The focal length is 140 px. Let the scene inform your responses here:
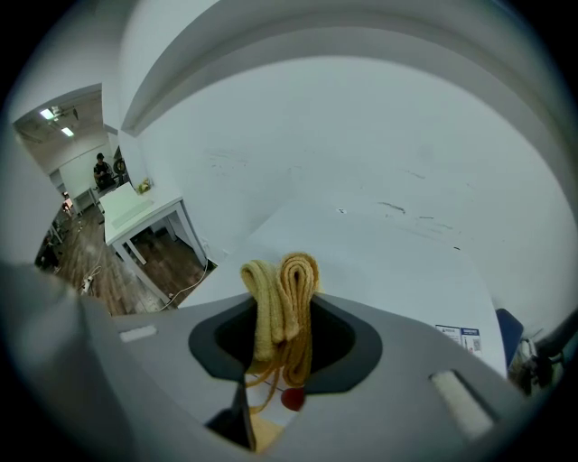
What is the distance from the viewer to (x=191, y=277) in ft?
3.856

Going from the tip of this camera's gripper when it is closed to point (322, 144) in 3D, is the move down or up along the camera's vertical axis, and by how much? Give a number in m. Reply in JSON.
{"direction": "up", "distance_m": 0.267}

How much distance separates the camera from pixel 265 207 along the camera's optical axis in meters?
0.519

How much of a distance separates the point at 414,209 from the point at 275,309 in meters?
0.410

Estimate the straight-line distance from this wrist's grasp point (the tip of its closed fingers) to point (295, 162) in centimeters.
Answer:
36.4

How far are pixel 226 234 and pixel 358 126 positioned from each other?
0.804 metres

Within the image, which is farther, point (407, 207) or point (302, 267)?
point (407, 207)

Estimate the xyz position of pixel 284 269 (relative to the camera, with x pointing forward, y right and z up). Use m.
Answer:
(0.092, -0.002, -0.029)

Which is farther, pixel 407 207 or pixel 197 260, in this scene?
pixel 197 260

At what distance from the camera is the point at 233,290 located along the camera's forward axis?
0.467 ft

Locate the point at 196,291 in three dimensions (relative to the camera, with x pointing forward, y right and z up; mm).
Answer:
(135, -108, -77)

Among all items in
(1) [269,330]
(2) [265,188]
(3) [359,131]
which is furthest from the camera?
(2) [265,188]

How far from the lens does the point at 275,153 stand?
15.31 inches

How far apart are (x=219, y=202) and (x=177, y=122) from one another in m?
0.518

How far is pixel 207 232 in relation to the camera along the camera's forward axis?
3.016 ft

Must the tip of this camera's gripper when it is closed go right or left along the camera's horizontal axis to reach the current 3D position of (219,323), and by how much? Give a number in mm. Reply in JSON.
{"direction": "left", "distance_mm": 27}

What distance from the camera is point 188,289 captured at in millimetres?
1080

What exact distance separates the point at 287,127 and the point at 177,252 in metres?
1.835

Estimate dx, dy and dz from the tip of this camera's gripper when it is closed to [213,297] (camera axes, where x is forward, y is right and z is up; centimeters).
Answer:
(2.6, -7.7, -2.6)

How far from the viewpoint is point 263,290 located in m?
0.085

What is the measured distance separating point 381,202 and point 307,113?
30.4 cm

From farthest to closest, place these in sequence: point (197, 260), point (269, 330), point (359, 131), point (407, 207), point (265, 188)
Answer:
point (197, 260) → point (265, 188) → point (407, 207) → point (359, 131) → point (269, 330)

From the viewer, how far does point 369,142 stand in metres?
0.262

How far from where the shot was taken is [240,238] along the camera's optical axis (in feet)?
2.402

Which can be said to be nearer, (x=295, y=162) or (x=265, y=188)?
(x=295, y=162)

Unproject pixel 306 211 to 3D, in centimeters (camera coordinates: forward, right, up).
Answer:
(28.0, 3.9, 3.2)

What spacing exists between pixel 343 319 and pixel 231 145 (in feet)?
1.865
